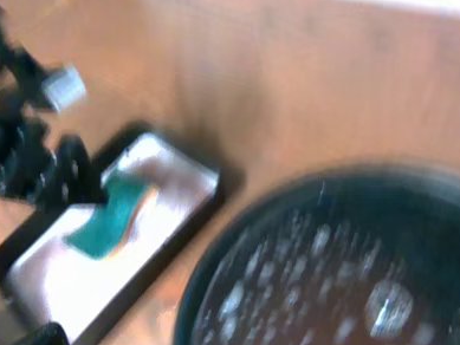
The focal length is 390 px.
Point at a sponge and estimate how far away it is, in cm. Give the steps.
Location: (97, 239)
Edge pixels: (86, 253), (139, 179)
Apparent size = √((139 - 86)² + (253 - 179)²) = 91 px
Actual size ≈ 10.9 cm
Distance from the camera = focal length · actual size / apparent size = 390 · 10.9 / 91 = 46.7 cm
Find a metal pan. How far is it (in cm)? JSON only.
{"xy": [336, 278], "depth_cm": 36.9}
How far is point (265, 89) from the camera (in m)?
0.530
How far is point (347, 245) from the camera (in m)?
0.383
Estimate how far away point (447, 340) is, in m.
0.319
